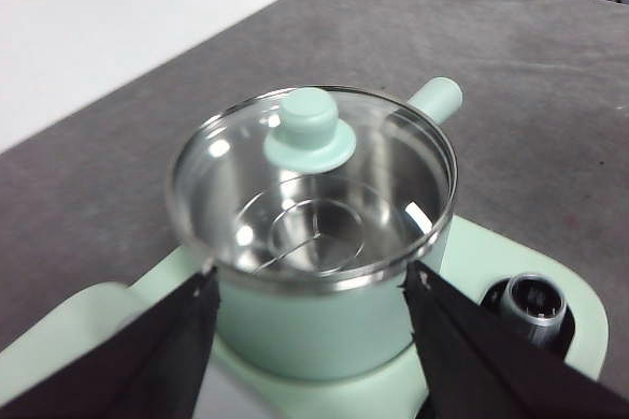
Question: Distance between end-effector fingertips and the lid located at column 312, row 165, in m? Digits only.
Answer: 0.126

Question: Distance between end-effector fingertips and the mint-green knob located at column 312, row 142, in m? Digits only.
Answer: 0.128

